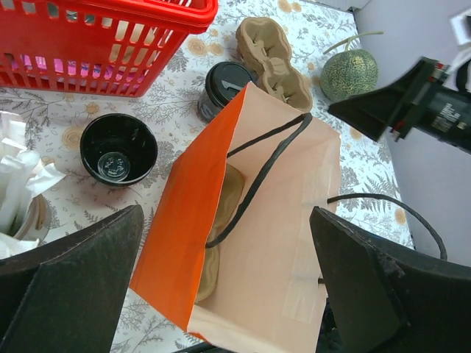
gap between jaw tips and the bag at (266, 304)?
Around 19.7 centimetres.
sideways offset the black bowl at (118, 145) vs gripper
16.0 centimetres to the left.
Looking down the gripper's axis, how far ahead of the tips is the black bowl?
Around 22.1 centimetres.
